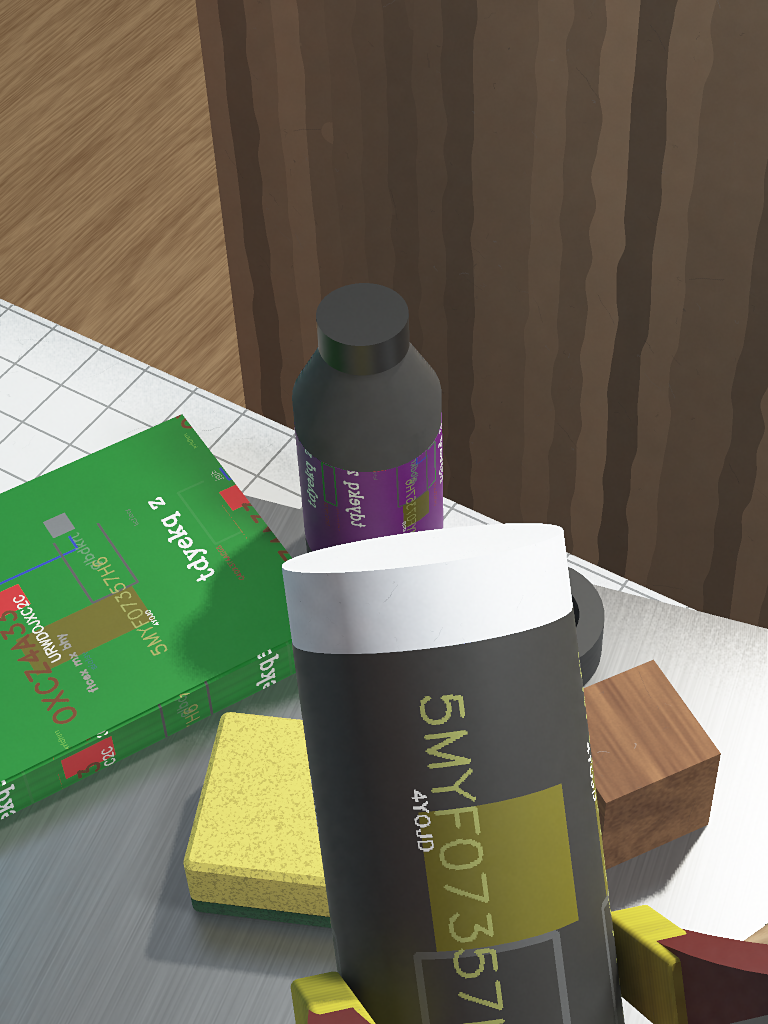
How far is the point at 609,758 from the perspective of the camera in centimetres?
58.3

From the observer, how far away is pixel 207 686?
63.7 cm

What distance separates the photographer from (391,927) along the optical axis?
345 mm

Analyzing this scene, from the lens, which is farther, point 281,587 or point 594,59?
point 594,59

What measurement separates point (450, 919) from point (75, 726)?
0.31 meters

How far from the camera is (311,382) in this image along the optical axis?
62.2cm

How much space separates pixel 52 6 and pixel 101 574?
1.93 metres

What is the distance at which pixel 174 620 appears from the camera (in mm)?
654

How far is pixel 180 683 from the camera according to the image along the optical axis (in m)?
0.64

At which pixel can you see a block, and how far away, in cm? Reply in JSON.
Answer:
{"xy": [647, 762], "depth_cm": 58.2}

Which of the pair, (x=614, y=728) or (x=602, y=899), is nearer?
(x=602, y=899)

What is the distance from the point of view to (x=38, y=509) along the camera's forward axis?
2.267ft

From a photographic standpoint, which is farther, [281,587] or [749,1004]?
[281,587]

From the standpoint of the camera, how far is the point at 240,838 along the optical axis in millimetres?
583

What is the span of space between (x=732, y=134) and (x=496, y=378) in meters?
0.27

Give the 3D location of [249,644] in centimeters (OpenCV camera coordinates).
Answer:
(-4.6, 4.5, 64.6)

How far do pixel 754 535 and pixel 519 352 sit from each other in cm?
18.0

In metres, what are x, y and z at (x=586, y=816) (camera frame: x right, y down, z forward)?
(0.038, 0.057, 0.354)
